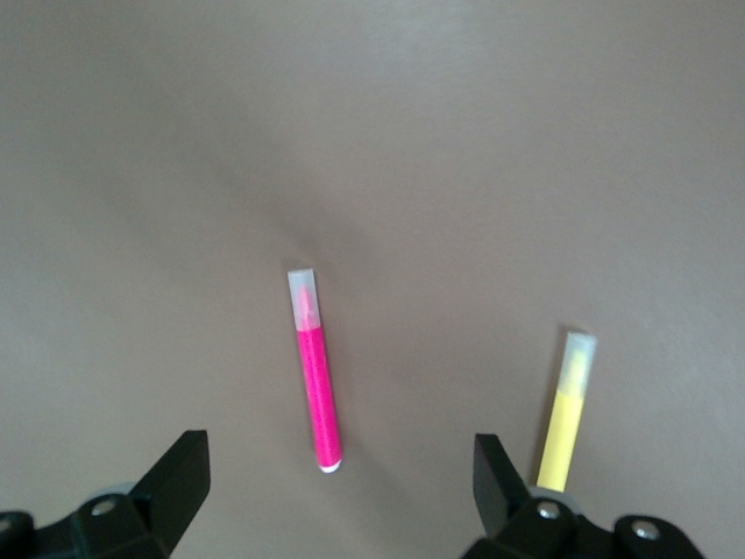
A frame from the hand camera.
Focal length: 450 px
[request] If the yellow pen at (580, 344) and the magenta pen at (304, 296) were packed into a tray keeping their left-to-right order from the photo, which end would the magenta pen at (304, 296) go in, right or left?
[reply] Left
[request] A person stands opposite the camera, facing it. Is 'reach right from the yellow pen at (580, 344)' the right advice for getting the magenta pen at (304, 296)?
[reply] Yes
